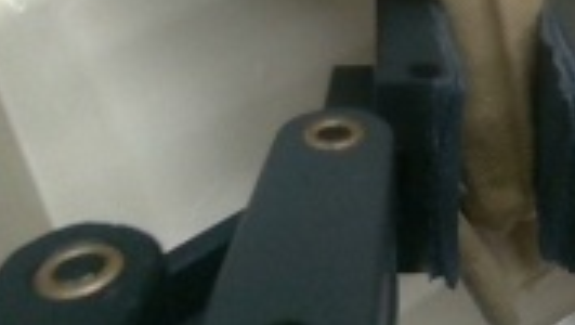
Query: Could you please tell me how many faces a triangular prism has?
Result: Five faces
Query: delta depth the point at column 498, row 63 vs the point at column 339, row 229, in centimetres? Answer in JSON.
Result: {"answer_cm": 3.6}
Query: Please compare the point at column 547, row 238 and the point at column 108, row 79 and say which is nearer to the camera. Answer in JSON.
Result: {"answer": "point at column 547, row 238"}
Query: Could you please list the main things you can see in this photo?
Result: There are dark gripper arms with brass-coloured rings, dark jaw pads, some tan material and a pale background.
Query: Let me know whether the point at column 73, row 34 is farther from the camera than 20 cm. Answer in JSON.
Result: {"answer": true}
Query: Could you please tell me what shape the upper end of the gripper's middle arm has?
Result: The upper end of the middle arm is rounded.
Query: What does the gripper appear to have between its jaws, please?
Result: Some tan, cloth-like material
